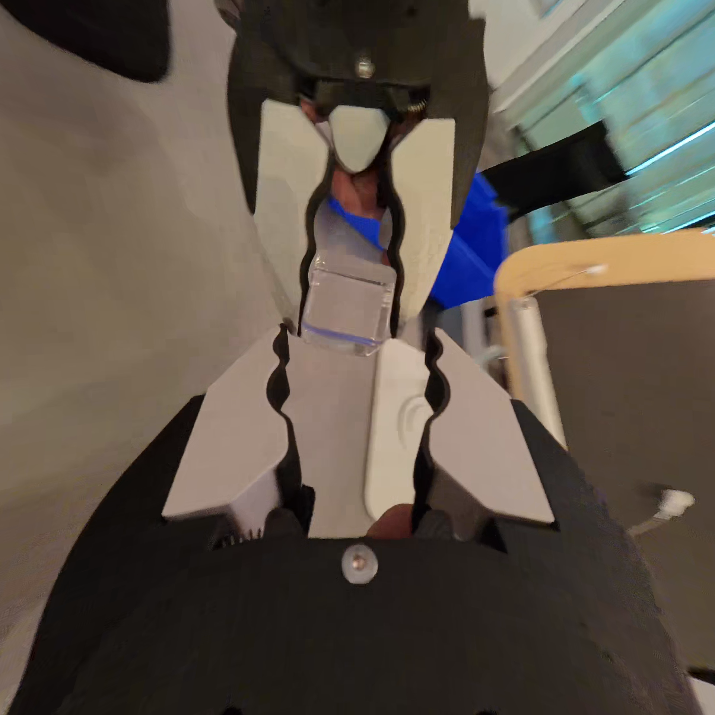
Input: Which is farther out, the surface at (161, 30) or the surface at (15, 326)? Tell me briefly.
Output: Looks like the surface at (161, 30).
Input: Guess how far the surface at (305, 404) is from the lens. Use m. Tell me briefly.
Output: Approximately 0.308 m.
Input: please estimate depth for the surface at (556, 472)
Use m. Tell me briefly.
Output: 0.069 m from the camera.
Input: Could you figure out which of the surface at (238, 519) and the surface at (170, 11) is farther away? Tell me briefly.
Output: The surface at (170, 11).
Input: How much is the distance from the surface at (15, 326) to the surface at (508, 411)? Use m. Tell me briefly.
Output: approx 0.287 m
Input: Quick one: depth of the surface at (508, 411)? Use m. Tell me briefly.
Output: Roughly 0.086 m from the viewpoint.
